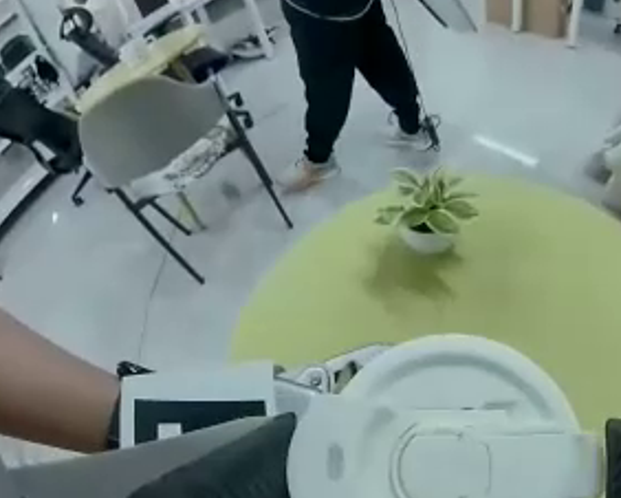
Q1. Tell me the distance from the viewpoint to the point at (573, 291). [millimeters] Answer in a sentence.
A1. The range from the camera to the point at (573, 291) is 251 mm.

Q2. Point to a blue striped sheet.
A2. I don't see any blue striped sheet in this image.

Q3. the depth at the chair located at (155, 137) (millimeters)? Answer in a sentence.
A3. The z-distance from the camera to the chair located at (155, 137) is 971 mm.

